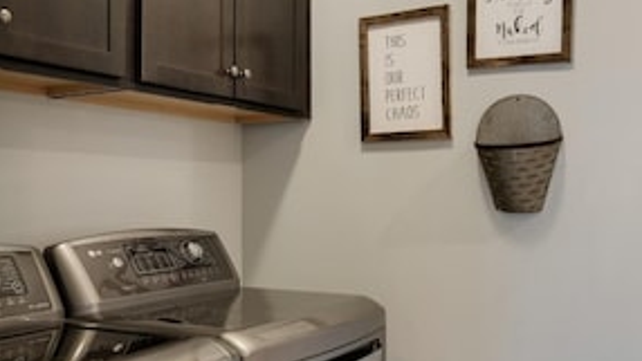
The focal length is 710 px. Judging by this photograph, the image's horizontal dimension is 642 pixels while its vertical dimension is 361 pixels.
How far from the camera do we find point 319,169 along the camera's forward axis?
238cm

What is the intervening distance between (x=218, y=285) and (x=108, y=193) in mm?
435

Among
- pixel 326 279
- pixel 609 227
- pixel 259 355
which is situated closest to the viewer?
pixel 259 355

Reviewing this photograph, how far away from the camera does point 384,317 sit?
6.81 ft

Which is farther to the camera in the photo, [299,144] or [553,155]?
[299,144]

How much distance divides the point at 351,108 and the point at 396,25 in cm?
30

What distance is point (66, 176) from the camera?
6.38 feet

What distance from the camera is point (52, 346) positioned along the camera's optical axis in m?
1.38

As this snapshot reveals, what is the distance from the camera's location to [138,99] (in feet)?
6.55

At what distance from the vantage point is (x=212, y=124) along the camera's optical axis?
8.03ft

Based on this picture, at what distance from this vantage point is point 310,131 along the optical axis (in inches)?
94.7

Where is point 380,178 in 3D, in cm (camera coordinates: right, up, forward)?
(19, 1, 228)

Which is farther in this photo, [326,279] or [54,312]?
[326,279]

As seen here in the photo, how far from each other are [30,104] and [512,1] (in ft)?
4.53

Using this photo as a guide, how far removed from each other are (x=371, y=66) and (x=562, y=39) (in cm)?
59

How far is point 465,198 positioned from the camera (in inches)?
84.4

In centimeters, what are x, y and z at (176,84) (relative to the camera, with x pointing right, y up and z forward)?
(-38, 25, 185)

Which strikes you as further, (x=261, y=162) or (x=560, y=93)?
(x=261, y=162)

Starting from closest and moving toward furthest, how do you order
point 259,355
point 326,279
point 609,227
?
1. point 259,355
2. point 609,227
3. point 326,279

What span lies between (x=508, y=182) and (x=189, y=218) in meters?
1.04

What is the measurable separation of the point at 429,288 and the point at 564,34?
85 centimetres

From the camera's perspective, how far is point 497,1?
6.86 ft

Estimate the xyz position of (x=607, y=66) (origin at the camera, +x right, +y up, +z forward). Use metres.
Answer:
(0.79, 0.31, 1.95)
